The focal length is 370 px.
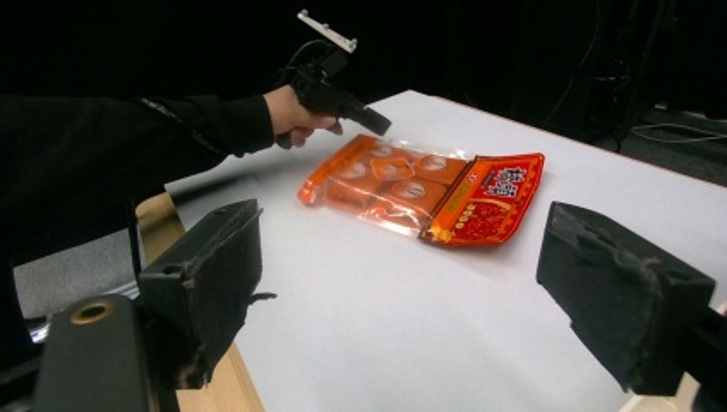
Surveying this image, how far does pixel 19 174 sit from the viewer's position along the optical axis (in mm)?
338

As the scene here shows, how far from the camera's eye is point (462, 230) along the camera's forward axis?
0.377 m

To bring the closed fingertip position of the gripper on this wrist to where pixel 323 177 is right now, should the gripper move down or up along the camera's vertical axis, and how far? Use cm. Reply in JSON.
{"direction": "up", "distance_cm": 4.2}

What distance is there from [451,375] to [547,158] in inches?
13.41

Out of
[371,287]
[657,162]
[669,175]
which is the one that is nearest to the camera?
[371,287]

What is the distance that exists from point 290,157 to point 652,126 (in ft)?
6.418

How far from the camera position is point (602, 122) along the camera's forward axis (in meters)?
1.639

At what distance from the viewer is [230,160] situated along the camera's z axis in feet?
1.969

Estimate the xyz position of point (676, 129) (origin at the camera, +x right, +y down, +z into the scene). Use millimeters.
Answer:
(1472, -356, 1735)

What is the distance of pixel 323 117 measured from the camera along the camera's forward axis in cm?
48.2

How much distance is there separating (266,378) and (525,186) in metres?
0.334

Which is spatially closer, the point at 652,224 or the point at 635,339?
the point at 635,339

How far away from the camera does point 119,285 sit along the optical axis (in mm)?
1365

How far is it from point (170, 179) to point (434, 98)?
1.602 feet

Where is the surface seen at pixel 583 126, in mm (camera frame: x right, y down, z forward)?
(948, -340, 1589)

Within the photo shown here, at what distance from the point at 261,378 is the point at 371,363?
0.084 m

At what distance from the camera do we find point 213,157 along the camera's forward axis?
45.8 cm

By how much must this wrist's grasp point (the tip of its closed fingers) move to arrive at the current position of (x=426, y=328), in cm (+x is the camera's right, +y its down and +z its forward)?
(4.2, 9.3, 18.8)

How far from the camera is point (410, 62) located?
159.3 centimetres

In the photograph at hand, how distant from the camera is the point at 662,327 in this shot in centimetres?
6.4

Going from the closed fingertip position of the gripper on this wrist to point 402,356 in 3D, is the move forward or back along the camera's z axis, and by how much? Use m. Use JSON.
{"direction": "forward", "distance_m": 0.170}

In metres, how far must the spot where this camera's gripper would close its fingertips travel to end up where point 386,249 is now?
0.274

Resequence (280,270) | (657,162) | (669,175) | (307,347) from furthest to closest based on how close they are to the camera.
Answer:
(657,162) > (669,175) > (280,270) > (307,347)

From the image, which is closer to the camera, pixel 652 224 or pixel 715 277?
pixel 715 277

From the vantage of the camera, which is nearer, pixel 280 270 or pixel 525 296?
pixel 525 296

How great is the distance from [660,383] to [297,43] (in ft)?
4.415

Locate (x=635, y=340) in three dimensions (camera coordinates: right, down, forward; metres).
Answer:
(0.050, 0.025, 0.068)
